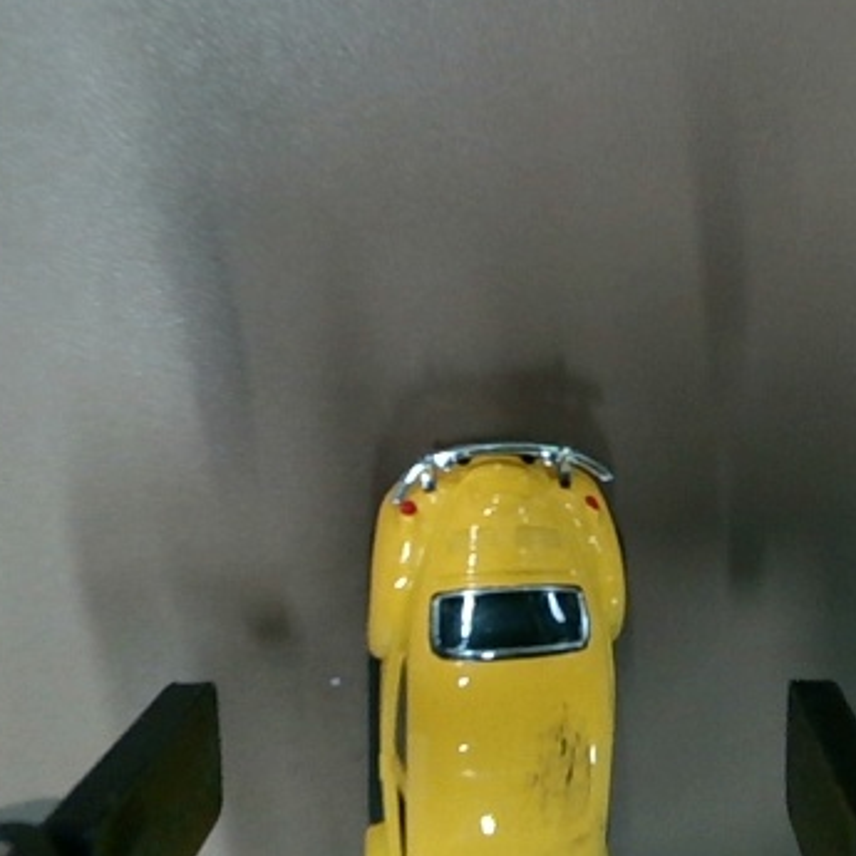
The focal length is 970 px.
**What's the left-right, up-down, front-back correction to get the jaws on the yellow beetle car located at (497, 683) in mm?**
Left by 0 millimetres / up by 11 millimetres / back by 17 millimetres.

